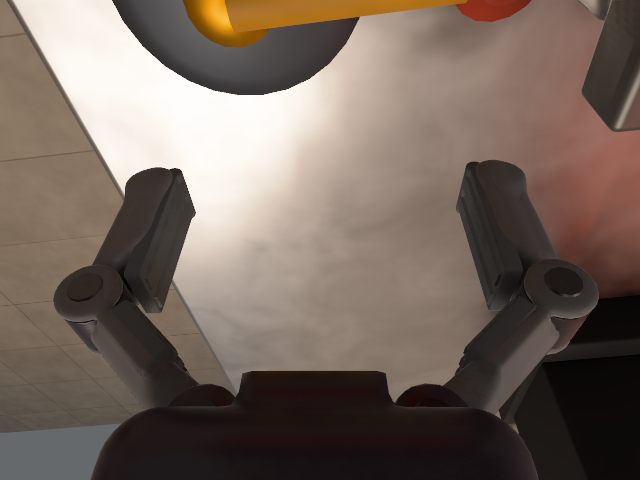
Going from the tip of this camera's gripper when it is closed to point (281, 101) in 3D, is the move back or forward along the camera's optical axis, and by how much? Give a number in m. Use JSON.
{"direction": "forward", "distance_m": 0.084}

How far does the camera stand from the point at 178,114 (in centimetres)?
20.7

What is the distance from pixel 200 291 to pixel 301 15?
211mm

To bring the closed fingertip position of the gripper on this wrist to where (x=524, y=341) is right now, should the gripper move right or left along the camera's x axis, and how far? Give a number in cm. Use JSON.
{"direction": "right", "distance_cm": 3.4}

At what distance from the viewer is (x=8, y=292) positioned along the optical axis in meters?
1.699

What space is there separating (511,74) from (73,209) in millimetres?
1469

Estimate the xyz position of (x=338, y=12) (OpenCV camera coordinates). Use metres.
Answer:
(0.005, -0.067, 0.136)

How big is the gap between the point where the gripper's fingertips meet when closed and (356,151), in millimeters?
111

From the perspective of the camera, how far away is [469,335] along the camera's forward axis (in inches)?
14.20

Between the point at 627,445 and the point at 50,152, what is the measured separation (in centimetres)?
138.5

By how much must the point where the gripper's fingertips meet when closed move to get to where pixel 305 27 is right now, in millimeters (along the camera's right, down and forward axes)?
(-6, -61, 43)

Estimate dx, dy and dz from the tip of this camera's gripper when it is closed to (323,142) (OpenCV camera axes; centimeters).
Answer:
(0.1, -3.3, 10.1)

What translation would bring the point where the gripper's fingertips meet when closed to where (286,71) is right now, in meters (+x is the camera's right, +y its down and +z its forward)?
(-0.014, -0.050, 0.055)

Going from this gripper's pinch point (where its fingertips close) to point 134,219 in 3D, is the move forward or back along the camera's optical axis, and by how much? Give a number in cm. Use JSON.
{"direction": "back", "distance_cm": 1.8}

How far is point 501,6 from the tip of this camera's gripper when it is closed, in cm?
7.7

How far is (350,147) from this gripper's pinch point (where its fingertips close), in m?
0.110

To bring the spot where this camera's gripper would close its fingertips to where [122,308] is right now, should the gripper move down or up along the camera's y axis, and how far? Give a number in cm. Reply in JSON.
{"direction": "down", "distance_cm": 2.7}

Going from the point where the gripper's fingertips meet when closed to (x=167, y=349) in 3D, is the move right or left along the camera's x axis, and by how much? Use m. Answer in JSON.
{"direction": "left", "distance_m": 0.028}

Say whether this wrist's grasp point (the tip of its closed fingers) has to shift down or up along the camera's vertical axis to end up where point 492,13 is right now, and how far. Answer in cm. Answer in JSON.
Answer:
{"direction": "up", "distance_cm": 5.4}

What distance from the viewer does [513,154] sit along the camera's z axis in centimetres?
23.0
